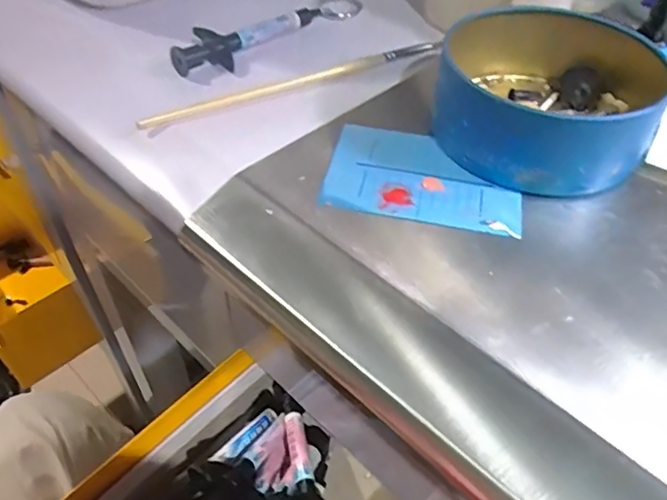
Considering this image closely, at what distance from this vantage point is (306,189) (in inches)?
9.34

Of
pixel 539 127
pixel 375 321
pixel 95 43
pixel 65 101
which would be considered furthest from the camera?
pixel 65 101

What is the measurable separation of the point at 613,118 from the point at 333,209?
0.371 feet

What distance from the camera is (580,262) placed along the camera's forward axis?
21.1cm

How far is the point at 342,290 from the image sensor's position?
8.01 inches

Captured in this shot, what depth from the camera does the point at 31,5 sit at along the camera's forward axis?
38.8cm

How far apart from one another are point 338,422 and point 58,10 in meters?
0.327

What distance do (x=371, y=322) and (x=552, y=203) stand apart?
0.098 meters

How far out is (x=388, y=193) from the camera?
235 millimetres

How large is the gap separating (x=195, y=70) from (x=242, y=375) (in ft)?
0.578

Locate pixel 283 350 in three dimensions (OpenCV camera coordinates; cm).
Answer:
(-3.1, 6.3, 35.1)

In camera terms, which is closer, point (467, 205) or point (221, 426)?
point (467, 205)

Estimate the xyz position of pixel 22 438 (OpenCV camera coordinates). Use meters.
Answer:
(-0.256, 0.155, 0.462)

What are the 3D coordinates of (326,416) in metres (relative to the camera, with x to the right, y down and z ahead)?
(-0.004, 0.097, 0.329)

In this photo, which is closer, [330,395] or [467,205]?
[467,205]

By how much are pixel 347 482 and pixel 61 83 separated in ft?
1.519

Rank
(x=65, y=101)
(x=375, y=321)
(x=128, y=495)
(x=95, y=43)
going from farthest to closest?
(x=65, y=101), (x=95, y=43), (x=128, y=495), (x=375, y=321)

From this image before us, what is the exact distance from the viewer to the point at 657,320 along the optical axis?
0.196m

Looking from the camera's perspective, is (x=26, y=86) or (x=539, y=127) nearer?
(x=539, y=127)

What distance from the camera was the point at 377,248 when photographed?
0.215 meters

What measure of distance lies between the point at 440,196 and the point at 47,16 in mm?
332

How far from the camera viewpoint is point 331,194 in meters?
0.234

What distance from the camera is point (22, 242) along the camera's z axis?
0.866m
